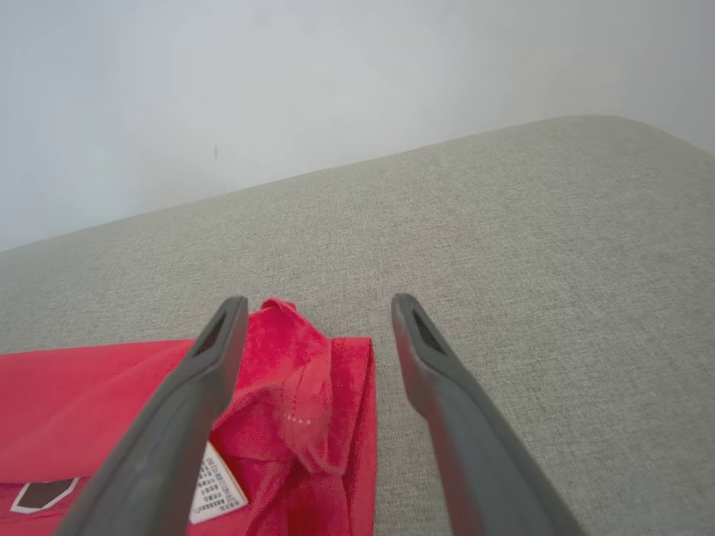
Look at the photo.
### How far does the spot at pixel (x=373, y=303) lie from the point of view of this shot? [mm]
209

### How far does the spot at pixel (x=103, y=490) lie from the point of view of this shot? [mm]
51

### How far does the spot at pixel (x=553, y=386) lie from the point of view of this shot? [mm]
158

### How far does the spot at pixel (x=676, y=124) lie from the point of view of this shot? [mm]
525

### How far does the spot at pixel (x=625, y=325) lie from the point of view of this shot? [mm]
174

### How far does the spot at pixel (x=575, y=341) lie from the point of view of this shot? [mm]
172

